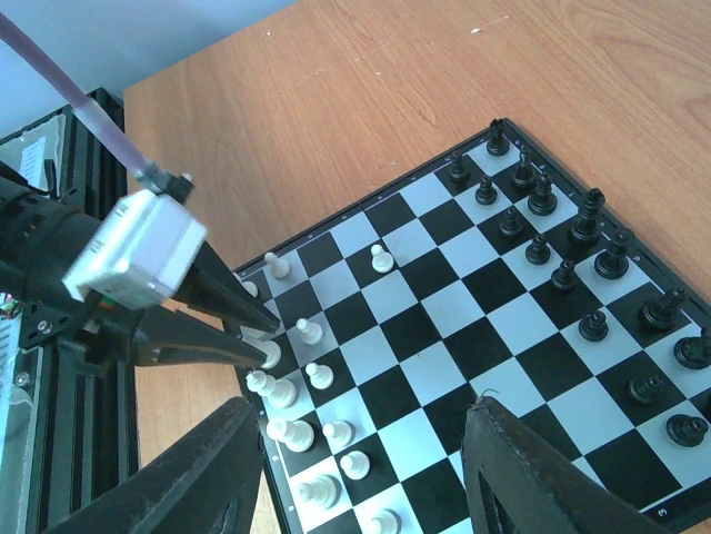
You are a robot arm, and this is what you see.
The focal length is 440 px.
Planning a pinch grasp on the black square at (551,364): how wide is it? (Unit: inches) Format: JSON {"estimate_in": 1.2}
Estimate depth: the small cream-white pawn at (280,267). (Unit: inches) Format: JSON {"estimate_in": 13.6}
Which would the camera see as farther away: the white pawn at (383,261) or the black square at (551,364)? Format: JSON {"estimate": "white pawn"}
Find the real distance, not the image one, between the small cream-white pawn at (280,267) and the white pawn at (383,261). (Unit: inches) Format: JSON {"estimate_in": 3.3}
